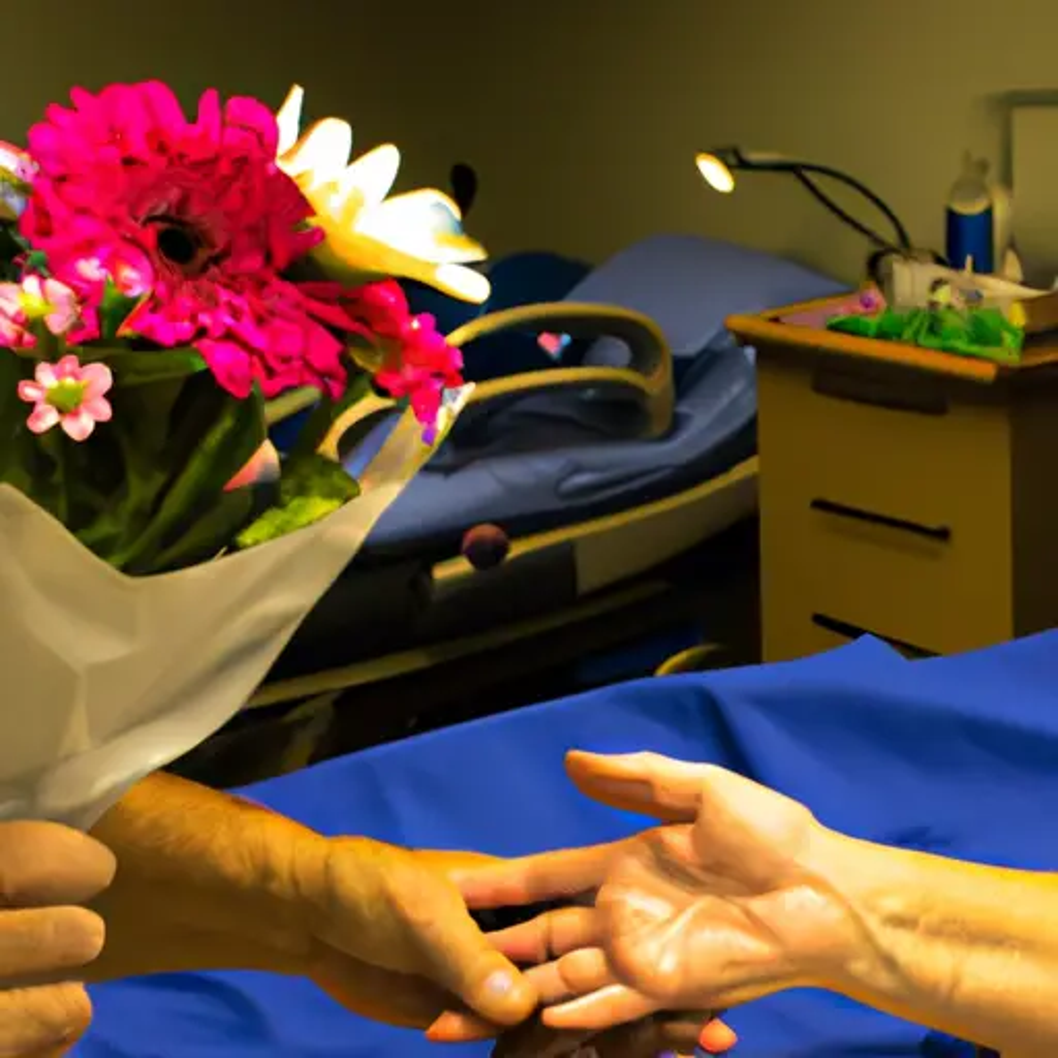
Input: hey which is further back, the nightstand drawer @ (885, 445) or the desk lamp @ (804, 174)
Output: I think the desk lamp.
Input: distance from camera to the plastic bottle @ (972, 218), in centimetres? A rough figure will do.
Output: Maybe 405 centimetres.
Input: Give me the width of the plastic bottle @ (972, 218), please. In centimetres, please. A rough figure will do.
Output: It measures about 7 centimetres.
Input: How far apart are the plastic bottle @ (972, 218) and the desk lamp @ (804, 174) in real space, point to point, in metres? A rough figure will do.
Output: Roughly 0.55 metres.
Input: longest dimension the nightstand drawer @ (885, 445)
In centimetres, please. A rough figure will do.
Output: Approximately 39 centimetres.
